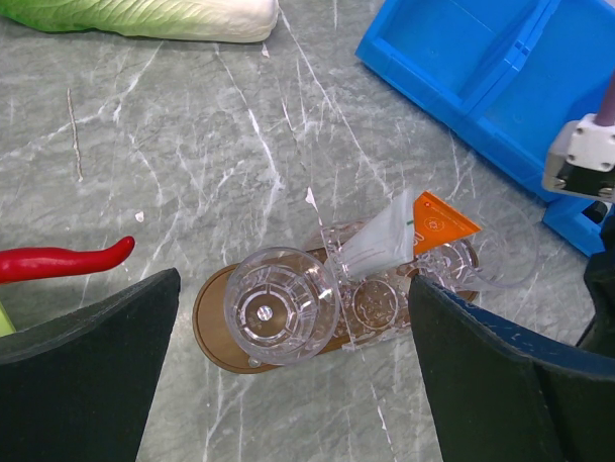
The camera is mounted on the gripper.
Prompt: Please report the distance between the lens and the point at <221, 122>. Reply in plain English.
Response: The depth is 44.1 centimeters.

Prompt: Please report the distance between the lens and the point at <128, 292>. Reply in plain English.
Response: The depth is 11.8 centimeters.

Prompt: Please report the distance between the lens and the point at <21, 242>. Reply in plain English.
Response: The depth is 35.6 centimeters.

Prompt: Please report the distance between the lens and the point at <222, 63>. Reply in plain English.
Response: The depth is 46.4 centimeters.

Prompt: Please report the distance between the lens and the point at <136, 374>. Reply in plain English.
Response: The depth is 11.3 centimeters.

Prompt: Please report the distance between the lens and the point at <217, 238>. Reply in plain English.
Response: The depth is 40.1 centimeters.

Prompt: Work out how far the point at <37, 205> is from the camera's viewpoint. Reply in plain English.
Response: 36.9 centimeters or so.

Prompt: How far apart are the point at <221, 122> and the point at <128, 292> in real space, point to point? Reply in plain English.
Response: Close to 35.4 centimeters.

